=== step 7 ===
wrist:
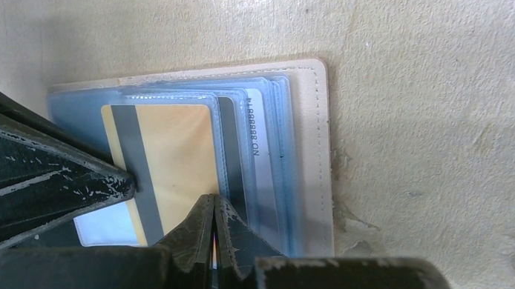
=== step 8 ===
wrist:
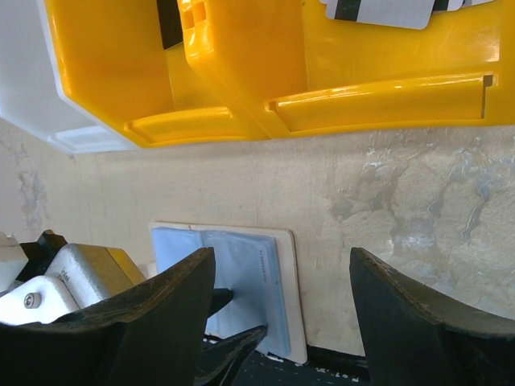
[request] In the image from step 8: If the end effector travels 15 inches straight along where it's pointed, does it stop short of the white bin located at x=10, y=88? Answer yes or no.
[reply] No.
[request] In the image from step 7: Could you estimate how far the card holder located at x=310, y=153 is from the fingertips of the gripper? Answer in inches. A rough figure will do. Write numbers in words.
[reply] Two inches.
